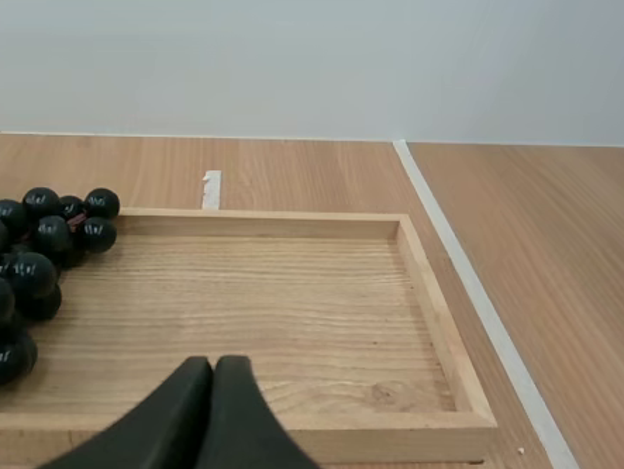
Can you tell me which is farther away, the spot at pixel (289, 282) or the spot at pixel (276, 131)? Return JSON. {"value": "spot at pixel (276, 131)"}
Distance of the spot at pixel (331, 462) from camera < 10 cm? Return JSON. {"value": false}
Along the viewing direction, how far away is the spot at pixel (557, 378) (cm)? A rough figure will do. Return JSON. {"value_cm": 29}
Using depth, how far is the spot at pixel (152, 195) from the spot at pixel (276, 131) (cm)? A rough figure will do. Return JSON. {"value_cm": 14}
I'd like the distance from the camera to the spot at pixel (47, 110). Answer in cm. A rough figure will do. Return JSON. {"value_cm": 45}
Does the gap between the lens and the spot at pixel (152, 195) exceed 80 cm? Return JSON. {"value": false}
